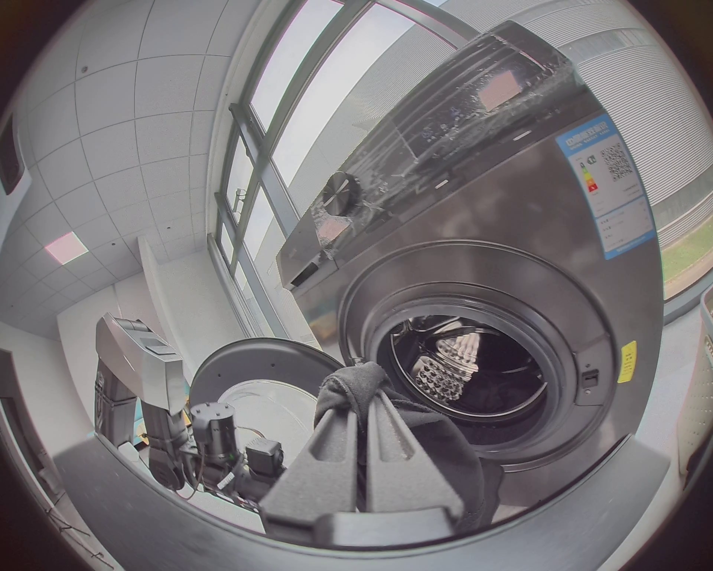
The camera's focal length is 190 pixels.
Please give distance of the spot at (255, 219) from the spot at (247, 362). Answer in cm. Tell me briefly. Taking depth into account, the spot at (255, 219) and the spot at (247, 362) are 214.6 cm apart.
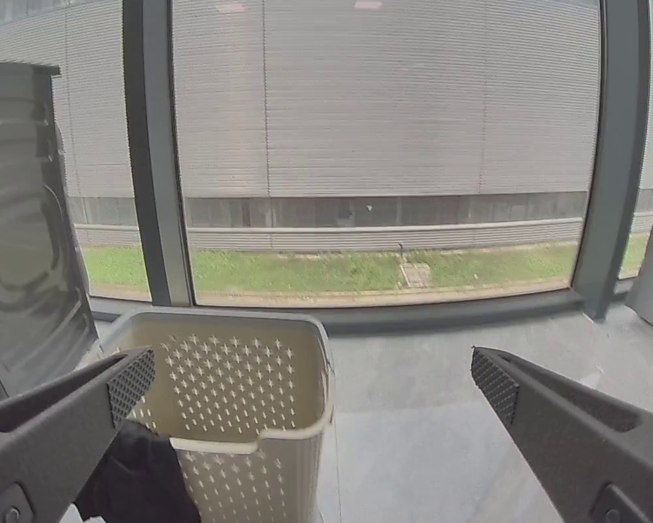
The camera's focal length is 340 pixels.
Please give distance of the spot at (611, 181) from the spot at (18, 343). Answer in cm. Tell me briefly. Taking depth into account, the spot at (611, 181) and the spot at (18, 343) are 169.5 cm apart.
